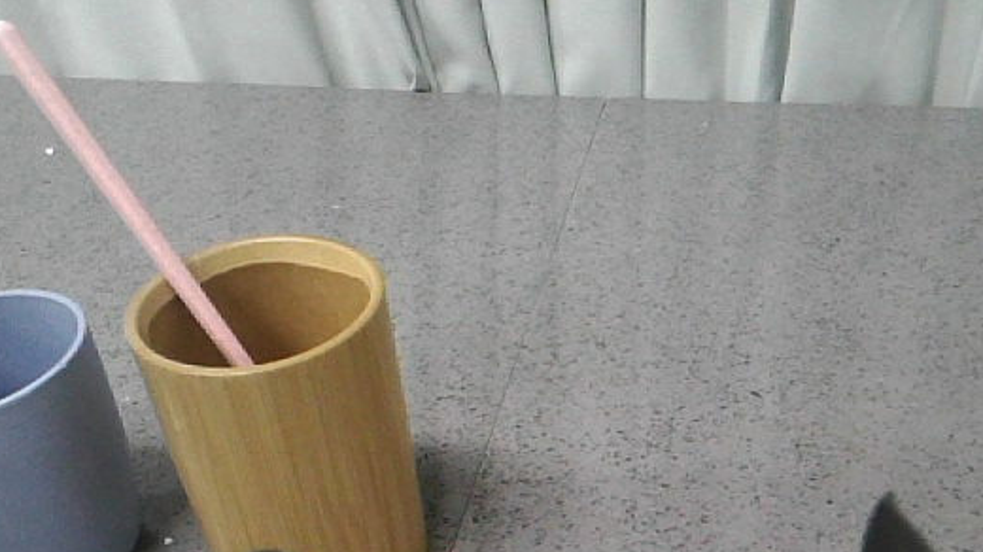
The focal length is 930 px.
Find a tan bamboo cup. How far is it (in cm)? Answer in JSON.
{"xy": [290, 445], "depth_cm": 29.9}
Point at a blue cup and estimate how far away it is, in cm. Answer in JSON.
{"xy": [50, 511], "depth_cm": 34.0}
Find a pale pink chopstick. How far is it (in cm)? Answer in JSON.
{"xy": [33, 76], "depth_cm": 28.1}
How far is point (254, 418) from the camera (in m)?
0.291
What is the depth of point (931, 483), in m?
0.407
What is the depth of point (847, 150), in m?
0.664
